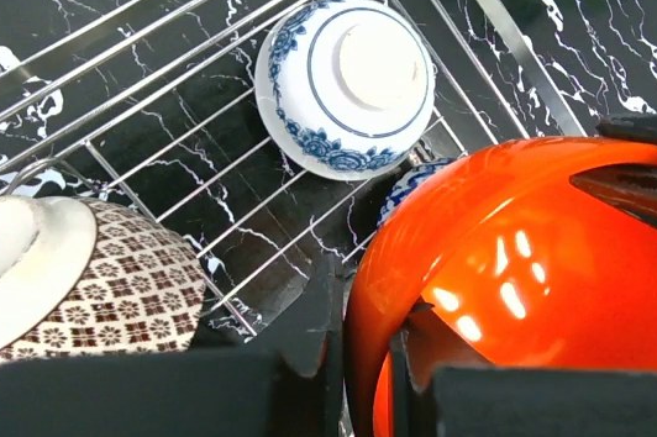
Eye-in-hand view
If I push the orange-red bowl located at (542,274) from its right side, will it move away from the centre or toward the centre of the photo?
Answer: toward the centre
Moving sideways, through which edge could the orange-red bowl located at (542,274) leave the frame only after the longer trip: right or left?
Answer: left
Sliding the dish rack located at (75,159) straight sideways out of the frame, which way is the longer trip, right or left?
Answer: right
After spinning the image half a turn, is the dish rack located at (75,159) on the left-hand side?
Answer: no
